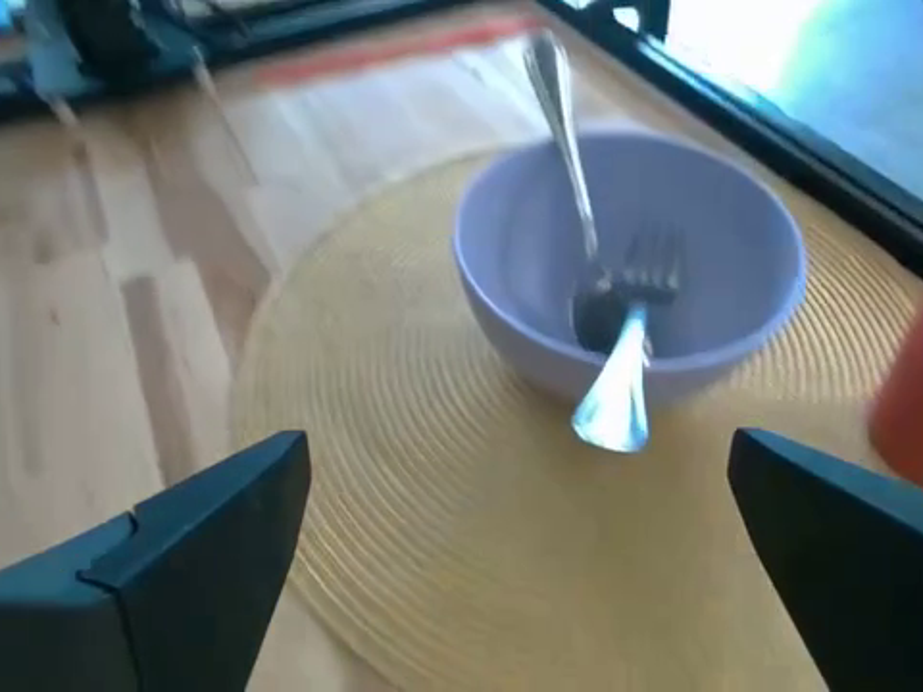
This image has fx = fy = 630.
**does the gripper's pointing line pass within 40 mm of the pale lavender bowl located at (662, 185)
(yes/no)**
no

**Estimate the camera's range to the pale lavender bowl. (in mm) Tell me briefly.**
310 mm or so.

**The silver fork — left of the gripper or not? (yes/no)**
no

**How far is the silver fork beyond where the jaws currently end, along the gripper axis? (in mm) Tell me briefly.**
212 mm.

